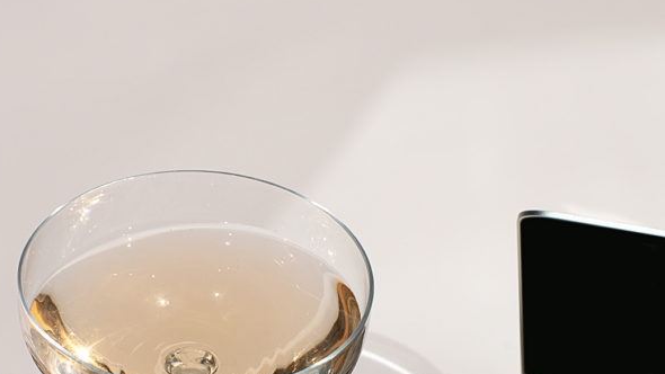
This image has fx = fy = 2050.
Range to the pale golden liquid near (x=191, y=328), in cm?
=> It's roughly 63.3 cm from the lens.
